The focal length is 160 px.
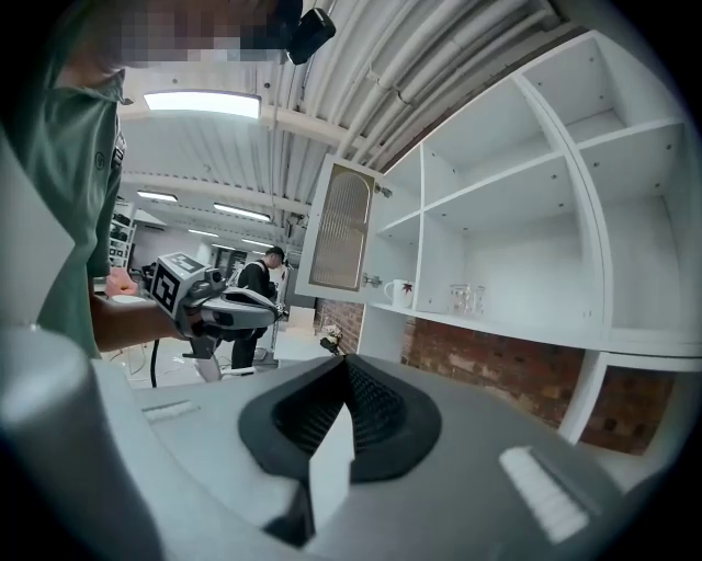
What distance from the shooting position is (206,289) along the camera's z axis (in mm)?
202

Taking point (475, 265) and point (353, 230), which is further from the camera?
point (353, 230)

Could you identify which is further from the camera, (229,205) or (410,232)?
(229,205)

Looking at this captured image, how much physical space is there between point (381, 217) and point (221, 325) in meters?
0.717

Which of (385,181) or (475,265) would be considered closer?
(475,265)

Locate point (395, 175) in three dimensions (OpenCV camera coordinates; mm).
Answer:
(233, -480, 725)

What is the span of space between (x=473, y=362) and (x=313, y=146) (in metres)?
2.341

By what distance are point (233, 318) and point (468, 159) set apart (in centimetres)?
88.0

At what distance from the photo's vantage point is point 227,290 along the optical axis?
0.239 m

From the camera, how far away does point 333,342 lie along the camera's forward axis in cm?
151.5

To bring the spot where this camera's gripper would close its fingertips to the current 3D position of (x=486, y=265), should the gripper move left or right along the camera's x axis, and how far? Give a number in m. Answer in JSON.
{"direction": "right", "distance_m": 0.475}

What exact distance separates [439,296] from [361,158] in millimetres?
1414

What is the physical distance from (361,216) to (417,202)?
1.181 ft

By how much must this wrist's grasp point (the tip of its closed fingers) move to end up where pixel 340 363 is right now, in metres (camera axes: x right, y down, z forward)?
(0.002, 0.004, -0.009)

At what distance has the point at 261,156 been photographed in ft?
5.992

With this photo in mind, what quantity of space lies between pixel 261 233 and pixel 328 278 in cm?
407.3

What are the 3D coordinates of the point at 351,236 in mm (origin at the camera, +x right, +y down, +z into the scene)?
(16, -160, 687)

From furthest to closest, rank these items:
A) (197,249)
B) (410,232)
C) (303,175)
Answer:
(197,249) > (303,175) > (410,232)

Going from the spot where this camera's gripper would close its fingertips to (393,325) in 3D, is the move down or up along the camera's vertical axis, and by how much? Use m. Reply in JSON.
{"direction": "down", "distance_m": 0.190}

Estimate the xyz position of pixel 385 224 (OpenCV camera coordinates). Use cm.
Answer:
(17.5, -23.3, 74.1)

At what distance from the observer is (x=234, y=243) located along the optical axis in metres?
3.869

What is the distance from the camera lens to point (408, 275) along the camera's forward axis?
2.522 ft

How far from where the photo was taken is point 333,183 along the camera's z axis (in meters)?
0.674

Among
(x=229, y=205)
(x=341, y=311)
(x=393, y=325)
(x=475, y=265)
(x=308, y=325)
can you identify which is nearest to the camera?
(x=475, y=265)

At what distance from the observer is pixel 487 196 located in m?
0.317

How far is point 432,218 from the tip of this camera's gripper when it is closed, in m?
0.520

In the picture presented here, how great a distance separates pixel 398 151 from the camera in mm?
1206
